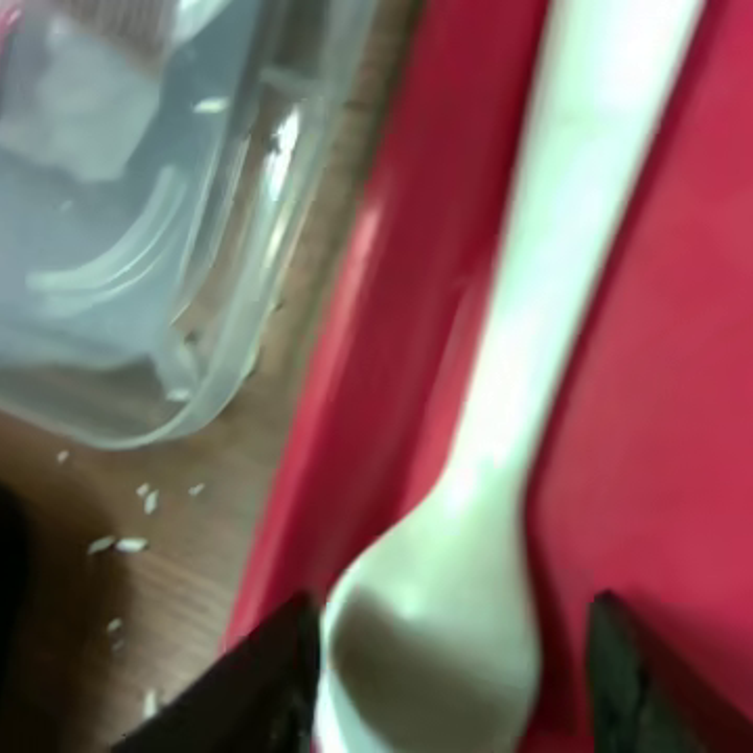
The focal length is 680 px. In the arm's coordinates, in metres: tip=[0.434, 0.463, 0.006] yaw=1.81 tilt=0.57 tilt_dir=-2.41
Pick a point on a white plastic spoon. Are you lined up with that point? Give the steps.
White plastic spoon: pixel (429, 630)
Going straight down, the gripper lands at: (456, 620)
Gap right in the picture ≈ -0.003 m
Gap up in the picture ≈ -0.001 m
Picture right, in the arm's axes = (cos(yaw), sin(yaw)) = (cos(1.81), sin(1.81)) = (-0.237, 0.972)
Picture up, in the arm's axes = (-sin(yaw), cos(yaw)) = (-0.972, -0.237)
Move = gap right · picture right + gap up · picture up = -0.003 · (-0.237, 0.972) + (-0.001) · (-0.972, -0.237) = (0.002, -0.003) m
New position = tip + move = (0.434, 0.463) + (0.002, -0.003) = (0.436, 0.460) m
Length of the move = √(0.002² + (-0.003)²) = 0.004 m
Lined up (within 0.02 m)? 0.004 < 0.02, so yes
